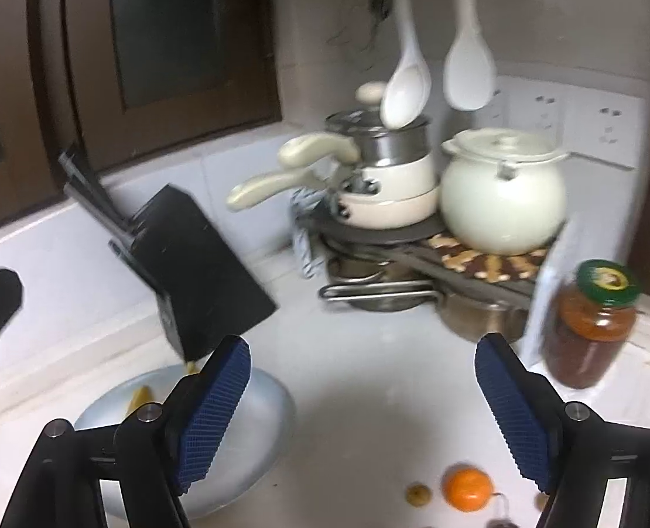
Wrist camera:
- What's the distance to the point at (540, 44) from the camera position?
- That's 34.3 centimeters.
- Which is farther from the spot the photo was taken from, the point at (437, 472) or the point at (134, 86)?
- Farther: the point at (134, 86)
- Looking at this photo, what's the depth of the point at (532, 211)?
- The depth is 34.3 centimeters.
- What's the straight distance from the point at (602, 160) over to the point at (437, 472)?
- Just about 42.3 centimeters.
